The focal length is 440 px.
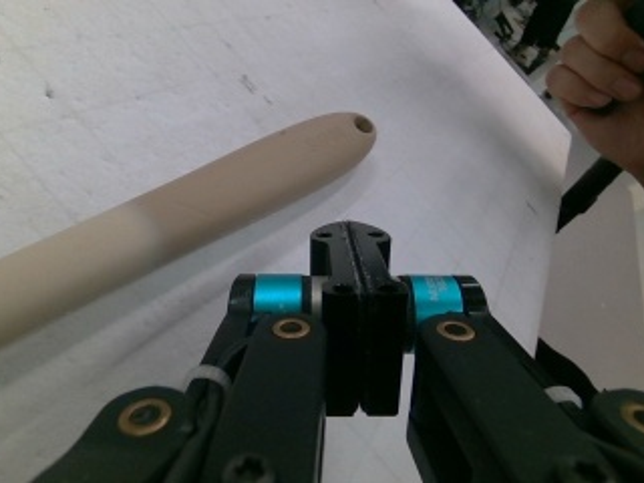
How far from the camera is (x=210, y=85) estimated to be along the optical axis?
155mm

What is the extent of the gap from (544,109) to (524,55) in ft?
10.920

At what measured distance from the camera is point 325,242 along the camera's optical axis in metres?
0.094

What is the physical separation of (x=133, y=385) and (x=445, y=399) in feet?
0.214

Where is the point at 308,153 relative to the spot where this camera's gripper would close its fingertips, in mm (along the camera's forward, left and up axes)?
(27, 9, 36)

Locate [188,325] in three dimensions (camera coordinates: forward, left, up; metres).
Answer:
(0.105, 0.033, -0.020)

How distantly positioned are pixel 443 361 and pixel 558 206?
29.8 cm

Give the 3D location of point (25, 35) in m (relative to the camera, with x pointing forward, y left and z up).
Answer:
(0.119, 0.084, 0.058)

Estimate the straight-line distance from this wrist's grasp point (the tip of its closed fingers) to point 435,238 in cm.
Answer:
9.2

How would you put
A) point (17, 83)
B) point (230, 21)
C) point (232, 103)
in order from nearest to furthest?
point (17, 83)
point (232, 103)
point (230, 21)

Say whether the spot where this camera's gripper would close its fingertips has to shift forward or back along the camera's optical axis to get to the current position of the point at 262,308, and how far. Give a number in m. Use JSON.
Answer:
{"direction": "back", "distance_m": 0.035}

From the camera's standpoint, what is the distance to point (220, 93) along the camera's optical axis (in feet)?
0.514

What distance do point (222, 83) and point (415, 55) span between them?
18.6 cm

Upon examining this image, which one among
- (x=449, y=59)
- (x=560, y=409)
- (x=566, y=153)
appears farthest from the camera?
(x=566, y=153)

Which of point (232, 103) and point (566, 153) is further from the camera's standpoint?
point (566, 153)

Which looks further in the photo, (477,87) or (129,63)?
(477,87)

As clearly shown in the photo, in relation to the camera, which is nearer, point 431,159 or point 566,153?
point 431,159

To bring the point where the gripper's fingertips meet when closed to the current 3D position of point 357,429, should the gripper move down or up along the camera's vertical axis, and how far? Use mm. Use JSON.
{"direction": "down", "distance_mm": 44}

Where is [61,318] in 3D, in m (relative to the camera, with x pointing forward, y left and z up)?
(0.089, 0.055, -0.016)

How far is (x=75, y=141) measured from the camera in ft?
0.366

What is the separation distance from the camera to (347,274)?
0.082 meters

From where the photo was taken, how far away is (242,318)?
78mm

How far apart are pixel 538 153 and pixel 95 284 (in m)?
0.354

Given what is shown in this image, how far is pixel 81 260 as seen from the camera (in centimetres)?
8.2

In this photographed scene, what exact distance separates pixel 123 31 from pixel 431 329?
14.0cm

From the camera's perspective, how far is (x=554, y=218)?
0.300 meters

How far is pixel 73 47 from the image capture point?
0.416 ft
